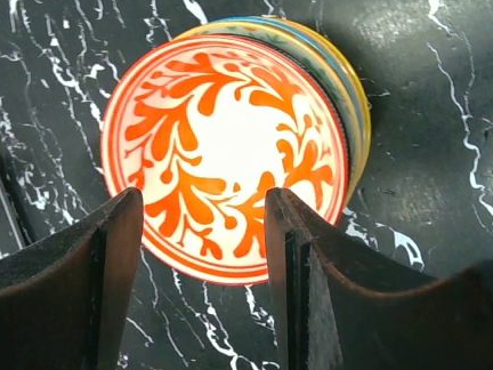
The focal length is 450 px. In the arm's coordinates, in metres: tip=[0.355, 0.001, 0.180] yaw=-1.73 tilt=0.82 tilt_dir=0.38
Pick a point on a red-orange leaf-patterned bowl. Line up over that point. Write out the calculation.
Red-orange leaf-patterned bowl: pixel (216, 120)
Going straight down, the gripper lands at: (292, 147)
Error right in the image: about -0.041 m
Error up in the image: about 0.011 m
Image right, in the arm's axes = (cos(yaw), sin(yaw)) = (cos(-1.73), sin(-1.73)) = (-0.159, -0.987)
Image up, in the arm's axes = (-sin(yaw), cos(yaw)) = (0.987, -0.159)
Move = error right * image right + error up * image up = -0.041 * (-0.159, -0.987) + 0.011 * (0.987, -0.159) = (0.017, 0.039) m
New position = tip + move = (0.355, 0.001) + (0.017, 0.039) = (0.372, 0.040) m
Distance to move = sqrt(0.017^2 + 0.039^2) = 0.043 m
Lined up before the move (within 0.02 m)? 0.043 >= 0.02, so no
